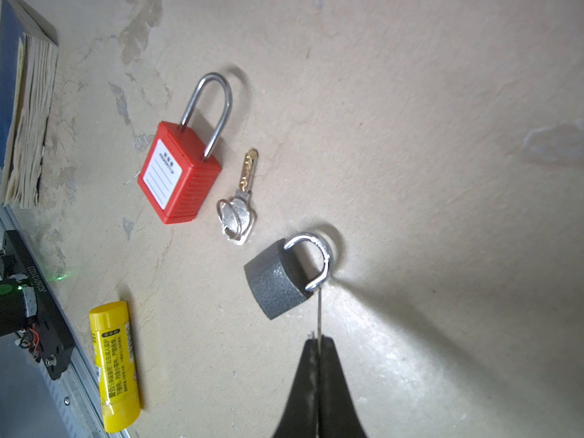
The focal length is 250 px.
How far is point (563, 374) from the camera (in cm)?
8.7
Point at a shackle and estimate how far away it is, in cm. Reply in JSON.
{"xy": [214, 76], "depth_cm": 13.3}
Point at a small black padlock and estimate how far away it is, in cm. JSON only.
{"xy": [282, 286], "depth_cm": 12.3}
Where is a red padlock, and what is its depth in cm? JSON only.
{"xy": [180, 172], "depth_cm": 14.0}
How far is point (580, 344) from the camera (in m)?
0.084
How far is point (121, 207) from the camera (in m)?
0.211
